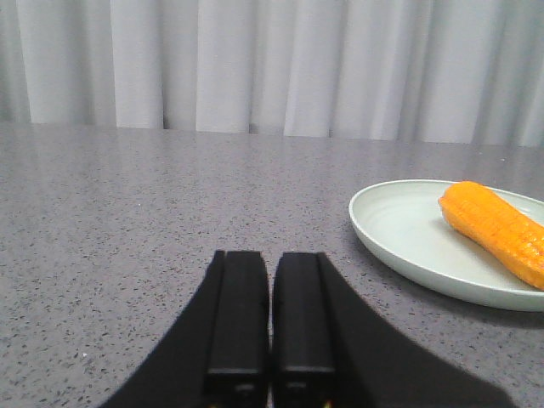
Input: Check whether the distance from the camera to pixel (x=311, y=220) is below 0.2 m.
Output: no
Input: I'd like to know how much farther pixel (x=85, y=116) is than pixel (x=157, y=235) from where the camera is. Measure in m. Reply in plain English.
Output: Pixel (x=85, y=116) is 0.390 m farther back.
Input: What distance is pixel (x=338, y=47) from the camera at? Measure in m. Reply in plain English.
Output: Pixel (x=338, y=47) sits about 0.675 m away.
